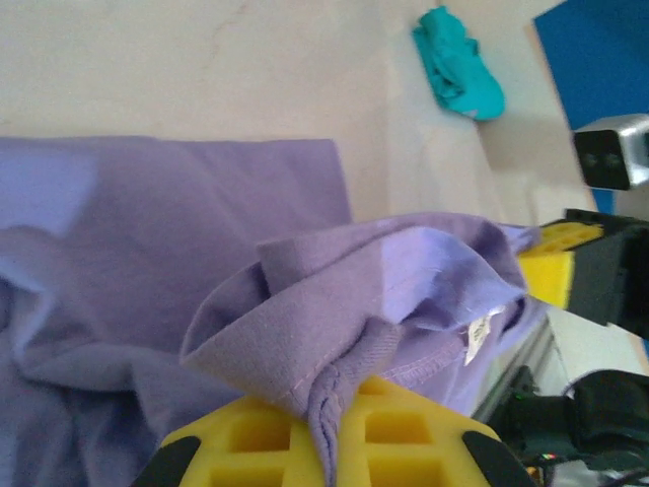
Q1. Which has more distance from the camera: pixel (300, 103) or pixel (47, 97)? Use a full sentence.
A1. Out of pixel (47, 97) and pixel (300, 103), the one further from the camera is pixel (300, 103).

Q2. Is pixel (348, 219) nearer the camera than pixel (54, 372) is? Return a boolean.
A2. False

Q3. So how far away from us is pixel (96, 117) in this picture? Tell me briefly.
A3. The camera is separated from pixel (96, 117) by 7.7 inches.

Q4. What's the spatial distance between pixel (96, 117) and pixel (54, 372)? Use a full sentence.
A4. The segment joining pixel (96, 117) and pixel (54, 372) has a length of 4.8 inches.

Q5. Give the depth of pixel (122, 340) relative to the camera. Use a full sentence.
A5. Seen from the camera, pixel (122, 340) lies at a depth of 6.7 inches.

